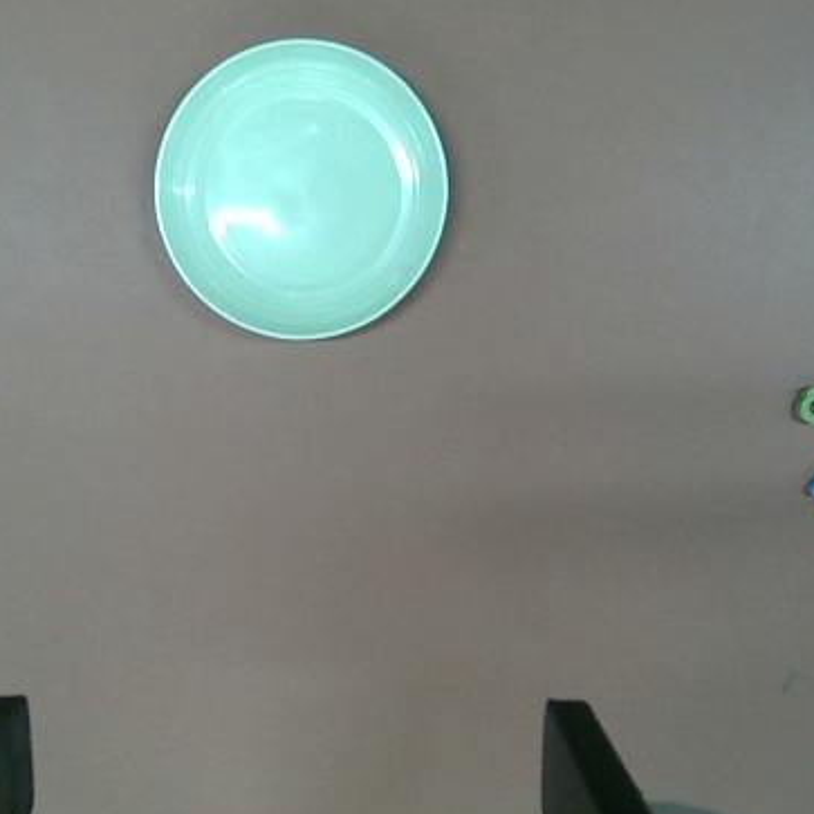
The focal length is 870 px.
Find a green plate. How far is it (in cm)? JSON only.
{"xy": [301, 173], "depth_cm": 60.8}
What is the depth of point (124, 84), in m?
0.61
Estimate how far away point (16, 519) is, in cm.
65.4
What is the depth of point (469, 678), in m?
0.66
